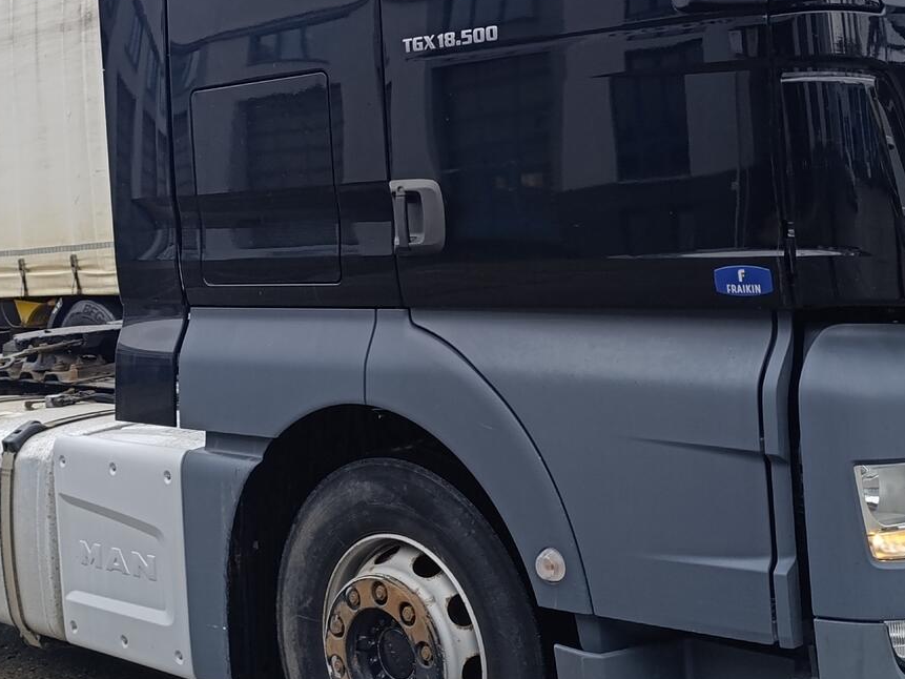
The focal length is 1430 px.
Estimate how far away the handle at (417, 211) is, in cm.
346.9
